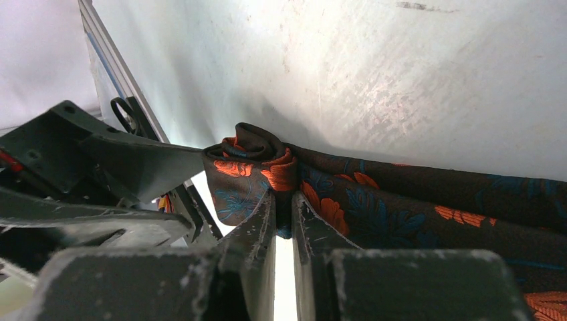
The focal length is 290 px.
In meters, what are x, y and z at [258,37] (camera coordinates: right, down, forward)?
(-0.014, -0.063, 0.148)

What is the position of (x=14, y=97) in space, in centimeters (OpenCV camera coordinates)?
(-48.6, -11.2, 51.0)

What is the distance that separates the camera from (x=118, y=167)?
0.747 ft

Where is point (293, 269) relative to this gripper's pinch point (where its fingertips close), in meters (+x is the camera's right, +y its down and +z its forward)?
(0.006, 0.059, 0.054)

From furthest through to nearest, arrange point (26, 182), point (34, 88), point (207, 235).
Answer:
point (34, 88), point (207, 235), point (26, 182)

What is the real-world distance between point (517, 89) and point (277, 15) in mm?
99

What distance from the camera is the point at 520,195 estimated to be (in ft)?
0.259

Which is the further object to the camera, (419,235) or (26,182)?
(26,182)

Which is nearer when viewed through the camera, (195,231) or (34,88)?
(195,231)

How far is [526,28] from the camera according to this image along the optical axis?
0.070m

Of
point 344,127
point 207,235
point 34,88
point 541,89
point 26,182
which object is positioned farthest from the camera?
point 34,88

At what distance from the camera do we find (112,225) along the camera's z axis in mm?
160

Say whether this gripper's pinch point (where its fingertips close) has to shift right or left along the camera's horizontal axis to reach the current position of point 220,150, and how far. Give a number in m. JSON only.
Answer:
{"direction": "left", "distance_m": 0.036}

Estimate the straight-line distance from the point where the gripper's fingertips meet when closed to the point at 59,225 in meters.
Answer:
0.120

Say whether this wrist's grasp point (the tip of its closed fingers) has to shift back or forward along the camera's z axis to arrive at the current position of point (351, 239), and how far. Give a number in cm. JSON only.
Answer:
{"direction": "back", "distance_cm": 2.6}

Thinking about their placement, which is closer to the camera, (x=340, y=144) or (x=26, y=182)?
(x=340, y=144)

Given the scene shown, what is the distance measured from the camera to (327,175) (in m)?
0.129

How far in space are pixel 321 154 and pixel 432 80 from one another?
58 millimetres

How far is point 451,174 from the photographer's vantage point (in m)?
0.092

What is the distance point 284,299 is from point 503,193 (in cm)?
19.3

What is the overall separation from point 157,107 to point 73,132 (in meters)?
0.112

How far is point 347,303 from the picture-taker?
3.5 cm

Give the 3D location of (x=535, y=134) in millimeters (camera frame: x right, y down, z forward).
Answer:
(66, -7, 75)

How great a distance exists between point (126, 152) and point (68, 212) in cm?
7.4

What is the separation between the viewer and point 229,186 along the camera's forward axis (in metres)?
0.159

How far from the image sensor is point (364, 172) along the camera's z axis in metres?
0.116

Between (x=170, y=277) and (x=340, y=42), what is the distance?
0.104 metres
